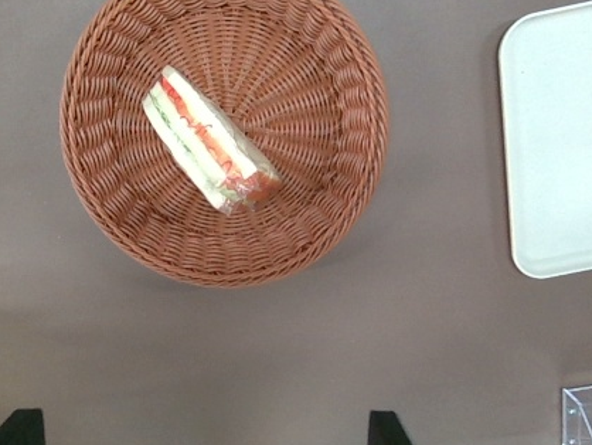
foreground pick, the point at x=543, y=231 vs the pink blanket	not visible
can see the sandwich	true
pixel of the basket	x=115, y=180
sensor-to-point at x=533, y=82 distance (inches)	22
